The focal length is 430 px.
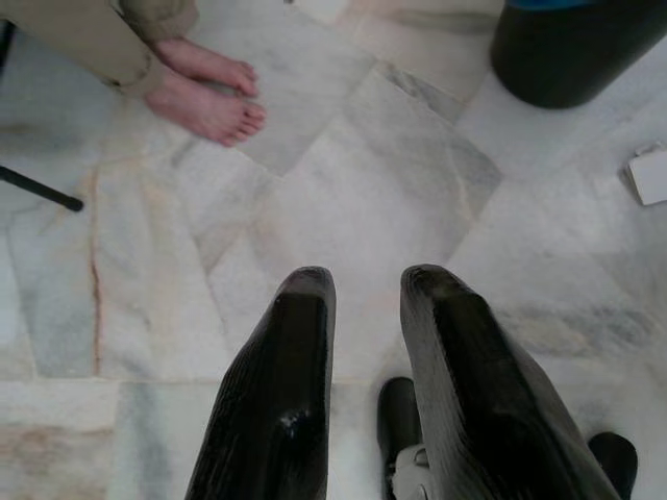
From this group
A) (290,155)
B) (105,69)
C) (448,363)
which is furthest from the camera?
(290,155)

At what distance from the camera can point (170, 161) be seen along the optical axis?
81.4 centimetres

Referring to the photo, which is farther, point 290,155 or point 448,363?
point 290,155

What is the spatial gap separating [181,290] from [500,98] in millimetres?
688

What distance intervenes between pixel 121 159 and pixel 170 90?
17.3 cm

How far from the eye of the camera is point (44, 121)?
2.869ft

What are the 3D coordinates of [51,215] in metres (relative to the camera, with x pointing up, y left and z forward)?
(0.061, 0.536, 0.807)

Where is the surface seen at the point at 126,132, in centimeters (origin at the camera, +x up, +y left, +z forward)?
(22.7, 41.1, 84.3)

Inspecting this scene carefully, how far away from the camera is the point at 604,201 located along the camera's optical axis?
2.428 feet

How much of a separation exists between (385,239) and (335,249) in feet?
0.290

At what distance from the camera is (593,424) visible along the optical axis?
653 mm

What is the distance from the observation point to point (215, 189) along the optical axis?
78.9 cm

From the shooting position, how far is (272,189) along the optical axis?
778 mm

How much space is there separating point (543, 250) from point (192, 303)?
60.6cm

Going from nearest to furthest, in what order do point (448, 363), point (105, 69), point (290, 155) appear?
point (448, 363) < point (105, 69) < point (290, 155)

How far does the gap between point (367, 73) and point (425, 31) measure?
6.16 inches

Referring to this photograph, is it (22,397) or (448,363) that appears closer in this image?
(448,363)

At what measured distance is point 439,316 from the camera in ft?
0.236

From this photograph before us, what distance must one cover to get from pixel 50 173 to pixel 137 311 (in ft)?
1.157

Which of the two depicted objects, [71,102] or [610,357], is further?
[71,102]

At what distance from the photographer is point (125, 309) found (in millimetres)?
738

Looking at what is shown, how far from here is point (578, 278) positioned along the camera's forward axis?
27.79 inches

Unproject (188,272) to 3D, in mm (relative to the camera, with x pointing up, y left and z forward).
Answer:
(-44, 257, 748)
